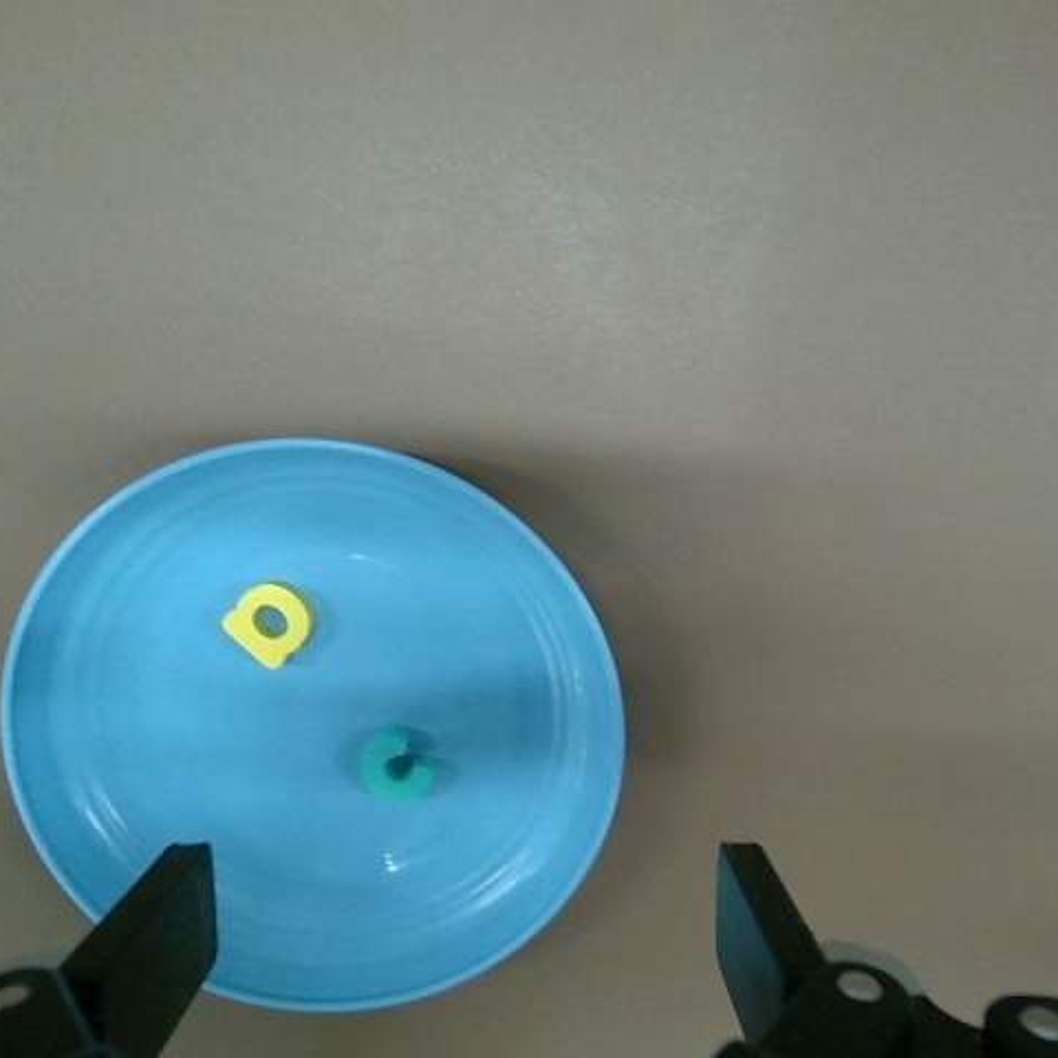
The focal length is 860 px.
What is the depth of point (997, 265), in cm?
26.9
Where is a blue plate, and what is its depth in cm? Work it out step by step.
Pixel: (150, 737)
Edges: (50, 558), (578, 882)
Size in pixels = √((578 - 50)² + (882 - 558)²) = 619 px
Actual size ≈ 19.7 cm
Distance from the camera = focal length × actual size / size in pixels = 860 × 19.7 / 619 = 27.4 cm
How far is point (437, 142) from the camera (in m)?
0.26
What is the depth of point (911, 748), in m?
0.30
